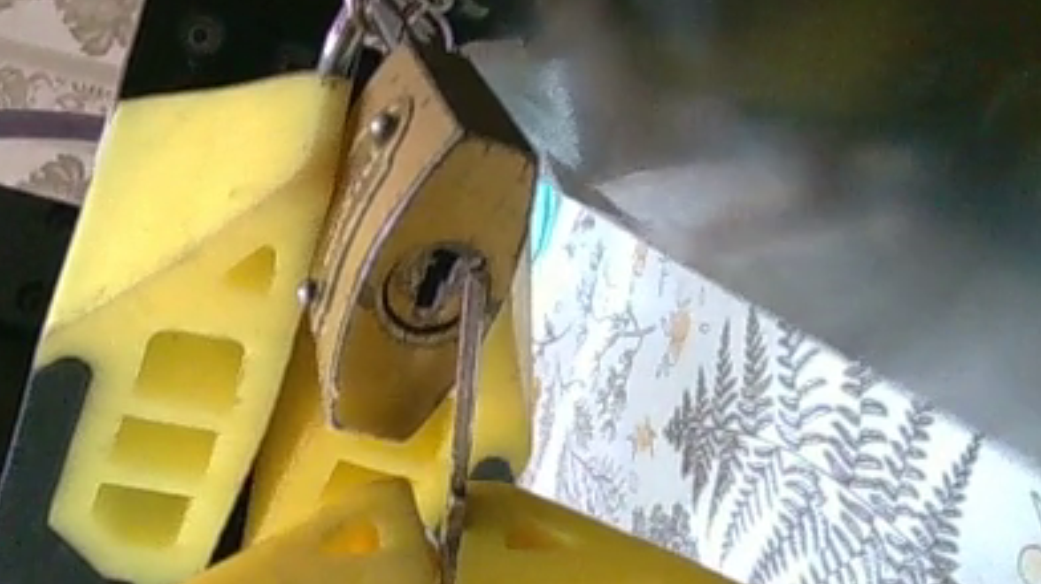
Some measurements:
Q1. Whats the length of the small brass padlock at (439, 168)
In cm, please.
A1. 3.6 centimetres.

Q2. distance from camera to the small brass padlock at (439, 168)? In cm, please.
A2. 8.5 centimetres.

